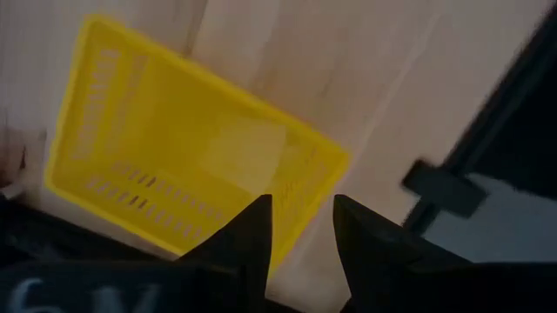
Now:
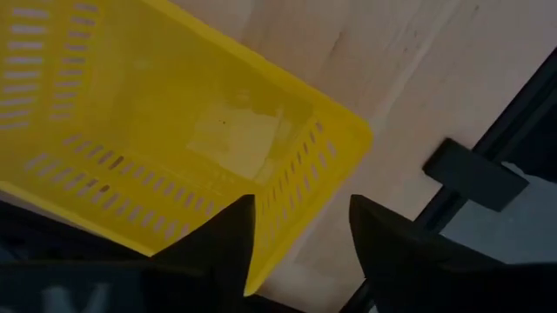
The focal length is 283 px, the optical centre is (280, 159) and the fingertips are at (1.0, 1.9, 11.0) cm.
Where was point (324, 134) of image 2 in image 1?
[313, 159]
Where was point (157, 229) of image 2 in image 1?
[186, 233]
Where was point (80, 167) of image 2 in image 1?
[122, 186]
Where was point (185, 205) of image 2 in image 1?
[207, 214]
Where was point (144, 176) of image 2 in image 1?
[170, 192]
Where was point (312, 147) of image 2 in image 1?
[303, 169]
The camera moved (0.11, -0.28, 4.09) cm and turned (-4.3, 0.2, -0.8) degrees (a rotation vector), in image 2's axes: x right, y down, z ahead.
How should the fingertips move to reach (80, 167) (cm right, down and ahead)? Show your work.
In image 1: (122, 186)
Lens distortion: small
Without the rotation = (122, 186) rotated by (4.3, -0.2, 0.8) degrees = (121, 163)
Shift in x = 121 − 80 = 41 px
Pixels from centre = 121 − 280 = -159 px
Depth = (focal length × move right − pixels from centre × move ahead) ÷ shift = (283 × 0.11 − (-159) × 4.09) ÷ 41 = (31.13 − (-650.31)) ÷ 41 = 681.44 ÷ 41 = 16.6 cm
Right of the camera ≈ -11.9 cm
Down from the camera ≈ 0.5 cm
Offset = (right, down, depth) − fingertips = (-11.9, 0.5, 16.6) − (1.0, 1.9, 11.0) = (-12.9, -1.4, 5.6) cm
Would the fingertips close on that exact spot? no
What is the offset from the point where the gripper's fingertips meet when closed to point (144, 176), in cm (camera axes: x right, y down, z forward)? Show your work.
In image 1: (170, 192)
Lens distortion: small
Without the rotation = (170, 192) rotated by (4.3, -0.2, 0.8) degrees = (169, 169)
Shift in x = 169 − 144 = 25 px
Pixels from centre = 169 − 280 = -111 px
Depth = (focal length × move right − pixels from centre × move ahead) ÷ shift = (283 × 0.11 − (-111) × 4.09) ÷ 25 = (31.13 − (-453.99)) ÷ 25 = 485.12 ÷ 25 = 19.4 cm
Right of the camera = (x − centre x) × depth ÷ focal length = (144 − 280) × 19.4 ÷ 283 = -9.3 cm
Down from the camera = (y − centre y) × depth ÷ focal length = (176 − 159) × 19.4 ÷ 283 = 1.2 cm
Offset = (right, down, depth) − fingertips = (-9.3, 1.2, 19.4) − (1.0, 1.9, 11.0) = (-10.3, -0.7, 8.4) cm
Would the fingertips close on that exact spot? no
